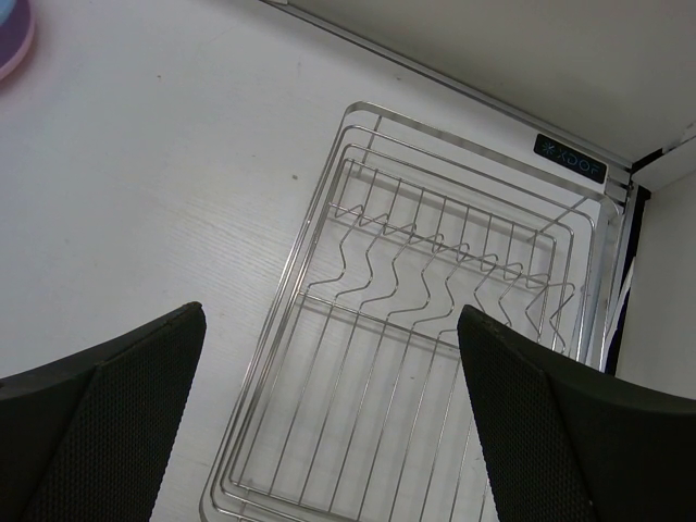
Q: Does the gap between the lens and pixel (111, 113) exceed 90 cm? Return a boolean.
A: False
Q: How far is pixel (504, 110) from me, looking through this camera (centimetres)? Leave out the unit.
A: 58.9
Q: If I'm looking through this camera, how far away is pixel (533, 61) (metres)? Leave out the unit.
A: 0.527
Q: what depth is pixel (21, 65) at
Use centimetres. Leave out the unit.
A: 48.9
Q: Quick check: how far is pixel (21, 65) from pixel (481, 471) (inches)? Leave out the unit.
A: 27.4
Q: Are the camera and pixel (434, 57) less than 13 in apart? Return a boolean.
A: False
